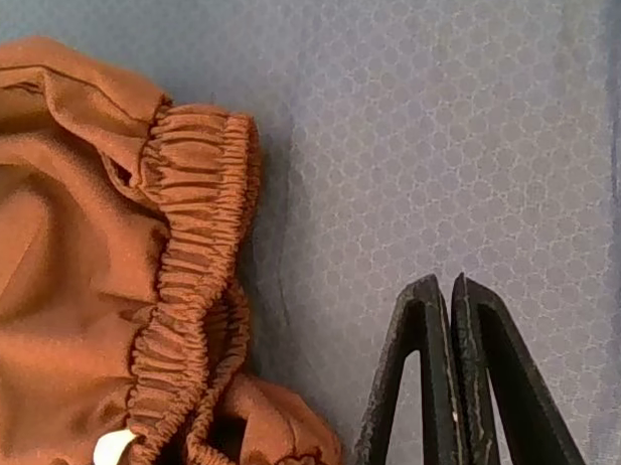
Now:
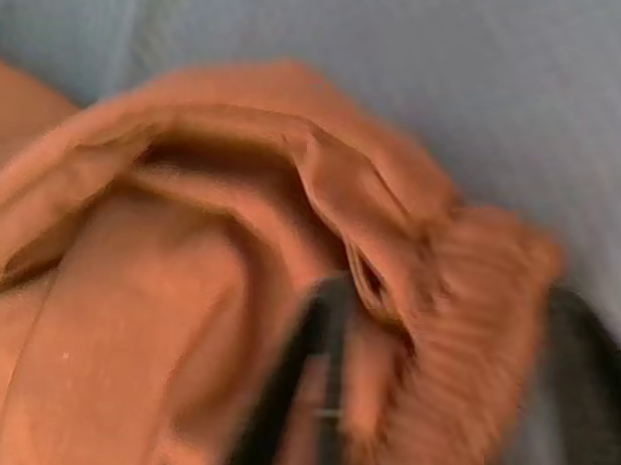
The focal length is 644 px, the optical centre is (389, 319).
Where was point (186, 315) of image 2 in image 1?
[10, 259]
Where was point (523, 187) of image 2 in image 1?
[239, 99]
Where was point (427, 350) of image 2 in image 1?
[173, 218]
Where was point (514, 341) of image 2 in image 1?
[231, 192]
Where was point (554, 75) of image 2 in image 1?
[239, 15]
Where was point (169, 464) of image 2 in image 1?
[0, 360]
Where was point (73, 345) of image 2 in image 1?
out of view
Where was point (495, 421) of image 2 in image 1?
[228, 253]
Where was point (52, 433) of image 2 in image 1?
out of view
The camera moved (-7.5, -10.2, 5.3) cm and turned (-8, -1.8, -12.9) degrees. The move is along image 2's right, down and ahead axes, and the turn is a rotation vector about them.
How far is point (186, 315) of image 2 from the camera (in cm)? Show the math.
In image 1: (10, 259)
Lens distortion: small
Without the rotation = (10, 259) rotated by (8, 1.8, 12.9) degrees = (58, 86)
Disparity in y = 86 - 315 = -229 px
Pixels from centre = 86 - 319 = -233 px
Depth = (focal length * move down - pixels from centre * move ahead) / disparity = (644 * (-10.2) - (-233) * 5.3) / (-229) = (-6568.8 - (-1234.9)) / (-229) = -5333.9 / (-229) = 23.3 cm
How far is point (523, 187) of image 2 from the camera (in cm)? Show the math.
In image 1: (239, 99)
Lens distortion: small
Without the rotation = (239, 99) rotated by (8, 1.8, 12.9) degrees = (317, -33)
Disparity in y = -33 - 187 = -220 px
Pixels from centre = -33 - 319 = -352 px
Depth = (focal length * move down - pixels from centre * move ahead) / disparity = (644 * (-10.2) - (-352) * 5.3) / (-220) = (-6568.8 - (-1865.6)) / (-220) = -4703.2 / (-220) = 21.4 cm
